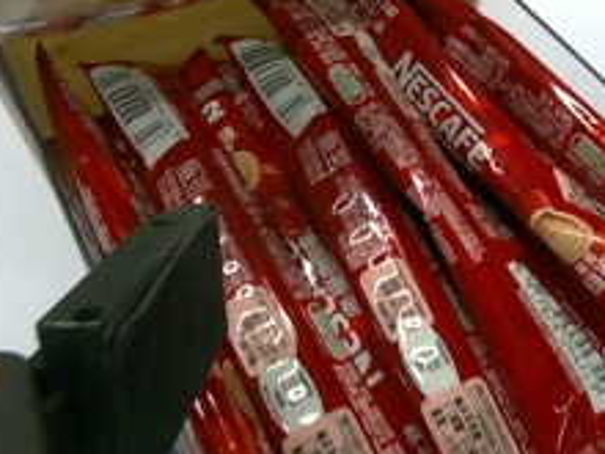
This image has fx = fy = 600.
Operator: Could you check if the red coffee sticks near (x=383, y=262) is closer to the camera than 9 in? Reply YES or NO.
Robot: YES
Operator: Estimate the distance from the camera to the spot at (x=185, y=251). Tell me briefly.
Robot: Approximately 3.3 in.
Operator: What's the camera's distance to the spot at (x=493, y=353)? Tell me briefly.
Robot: 4.6 in, roughly.
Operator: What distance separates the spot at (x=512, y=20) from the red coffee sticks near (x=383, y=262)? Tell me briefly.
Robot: Around 8.0 in, point to point.
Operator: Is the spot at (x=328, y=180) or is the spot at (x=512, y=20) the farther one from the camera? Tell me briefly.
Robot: The spot at (x=512, y=20), by depth.
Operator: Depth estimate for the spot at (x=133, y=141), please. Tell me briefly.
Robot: Around 5.9 in.
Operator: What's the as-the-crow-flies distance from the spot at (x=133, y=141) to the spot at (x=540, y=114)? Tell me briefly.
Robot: About 4.0 in apart.
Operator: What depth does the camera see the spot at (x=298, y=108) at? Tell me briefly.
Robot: Looks like 6.0 in.
